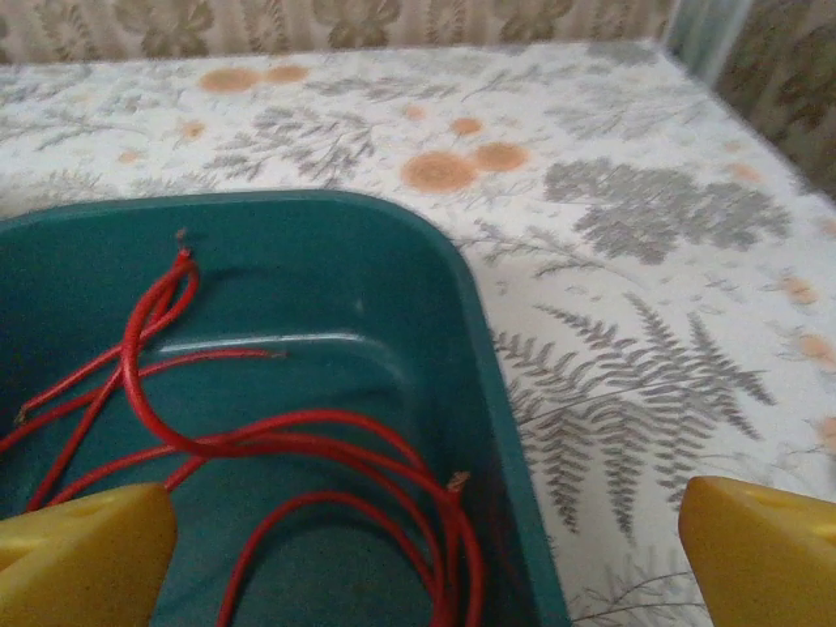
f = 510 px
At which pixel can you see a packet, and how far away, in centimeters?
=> I can't answer that: there isn't a packet in the photo.
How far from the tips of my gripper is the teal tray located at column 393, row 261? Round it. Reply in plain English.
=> Measured at the fingertips, my distance to the teal tray located at column 393, row 261 is 10 cm.
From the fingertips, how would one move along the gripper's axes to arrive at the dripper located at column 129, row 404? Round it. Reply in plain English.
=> I can't see the dripper here.
